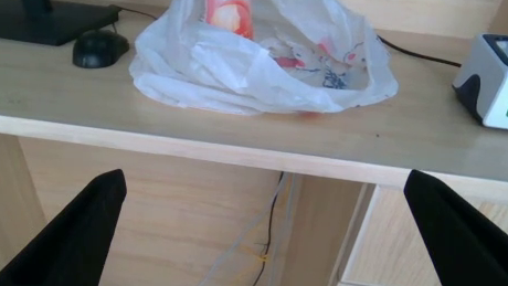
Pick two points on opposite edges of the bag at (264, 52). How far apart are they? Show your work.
Physical span ≈ 27.9 cm
Endpoints: (136, 52), (388, 52)
Span in the image = 388 - 136 = 252 px
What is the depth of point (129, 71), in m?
0.403
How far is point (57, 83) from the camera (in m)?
0.375
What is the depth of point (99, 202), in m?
0.105
